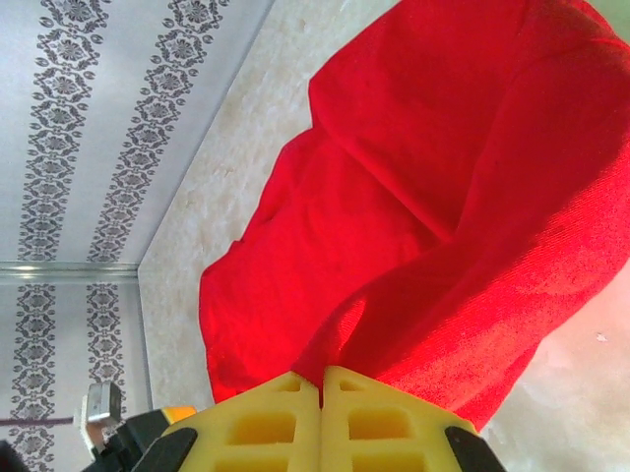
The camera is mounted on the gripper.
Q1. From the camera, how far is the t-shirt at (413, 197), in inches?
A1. around 9.8 inches

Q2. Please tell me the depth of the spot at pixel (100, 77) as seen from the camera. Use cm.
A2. around 55.9 centimeters

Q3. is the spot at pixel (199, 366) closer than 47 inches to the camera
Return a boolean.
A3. true

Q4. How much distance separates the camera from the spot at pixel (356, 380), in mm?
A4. around 82 millimeters

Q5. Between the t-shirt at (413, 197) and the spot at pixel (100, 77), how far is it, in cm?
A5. around 53.0 centimeters

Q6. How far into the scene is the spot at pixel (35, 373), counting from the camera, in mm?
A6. around 785 millimeters

